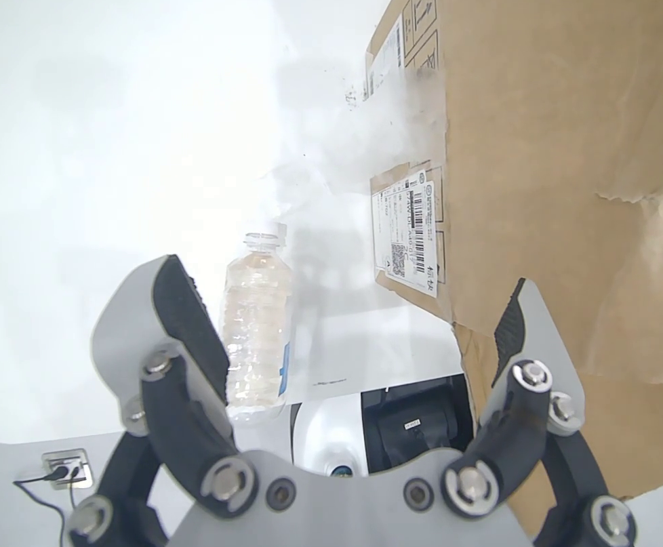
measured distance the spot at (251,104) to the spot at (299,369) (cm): 30.8
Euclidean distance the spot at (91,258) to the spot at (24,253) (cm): 6.8
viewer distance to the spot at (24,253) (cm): 34.3
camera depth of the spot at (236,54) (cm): 35.3
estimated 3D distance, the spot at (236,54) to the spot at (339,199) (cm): 19.6
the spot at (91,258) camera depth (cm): 35.3
